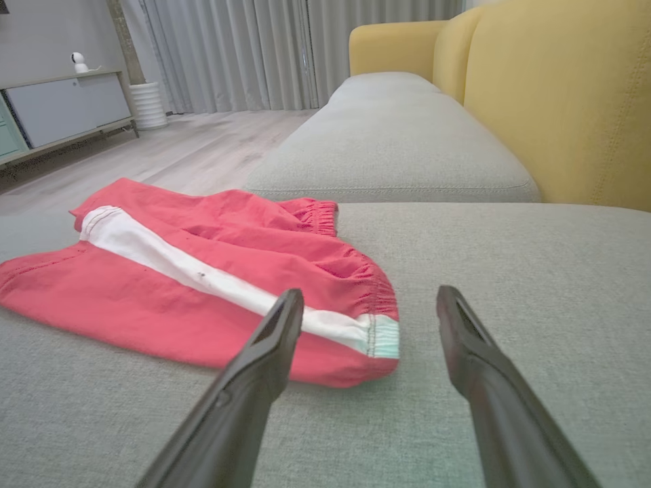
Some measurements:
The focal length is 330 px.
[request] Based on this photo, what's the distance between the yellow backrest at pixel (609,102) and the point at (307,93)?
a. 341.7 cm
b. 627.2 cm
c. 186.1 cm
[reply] a. 341.7 cm
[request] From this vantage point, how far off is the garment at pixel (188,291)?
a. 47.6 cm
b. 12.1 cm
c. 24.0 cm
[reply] c. 24.0 cm
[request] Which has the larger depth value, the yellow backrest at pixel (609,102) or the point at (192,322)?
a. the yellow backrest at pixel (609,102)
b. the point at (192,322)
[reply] a. the yellow backrest at pixel (609,102)
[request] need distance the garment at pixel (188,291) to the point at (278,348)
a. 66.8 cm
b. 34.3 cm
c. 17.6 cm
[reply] c. 17.6 cm
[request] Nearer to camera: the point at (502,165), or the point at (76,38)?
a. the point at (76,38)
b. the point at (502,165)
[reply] b. the point at (502,165)
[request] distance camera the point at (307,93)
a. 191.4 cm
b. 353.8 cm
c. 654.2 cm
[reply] b. 353.8 cm
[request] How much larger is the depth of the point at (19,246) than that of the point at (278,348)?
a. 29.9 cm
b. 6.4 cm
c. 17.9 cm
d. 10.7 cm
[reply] a. 29.9 cm
